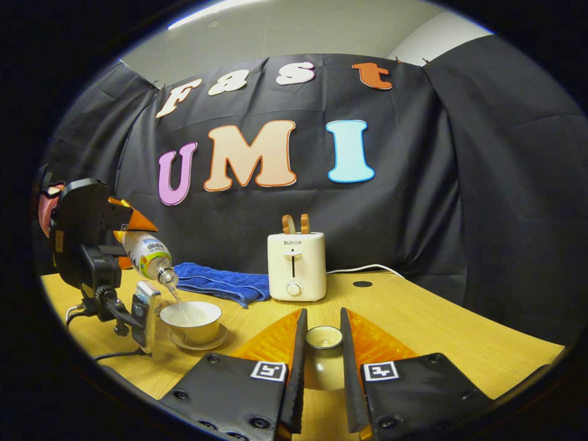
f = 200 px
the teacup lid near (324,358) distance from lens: 0.092 metres
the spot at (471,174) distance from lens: 0.445 metres
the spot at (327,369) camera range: 0.082 metres
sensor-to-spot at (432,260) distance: 0.563 metres
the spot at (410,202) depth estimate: 0.598 metres
